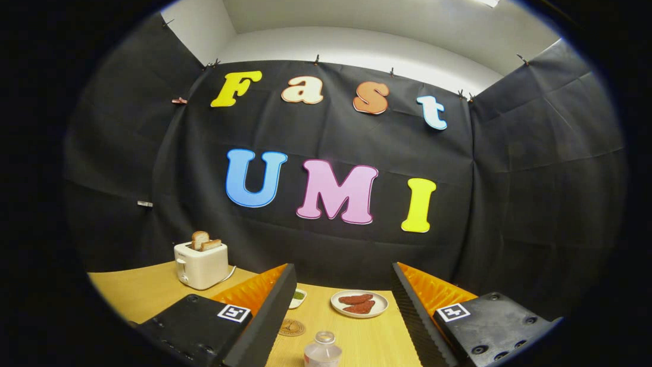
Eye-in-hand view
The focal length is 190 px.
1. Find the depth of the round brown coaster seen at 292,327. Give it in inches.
Somewhere near 13.8 in.
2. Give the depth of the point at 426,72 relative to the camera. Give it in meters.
Close to 1.125 m.
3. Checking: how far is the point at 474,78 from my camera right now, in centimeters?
Depth: 118.0 cm.
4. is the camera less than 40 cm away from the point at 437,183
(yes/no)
No.
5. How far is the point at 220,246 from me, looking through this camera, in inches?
Looks like 23.9 in.
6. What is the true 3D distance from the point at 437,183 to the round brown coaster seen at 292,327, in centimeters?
They're about 90.5 cm apart.
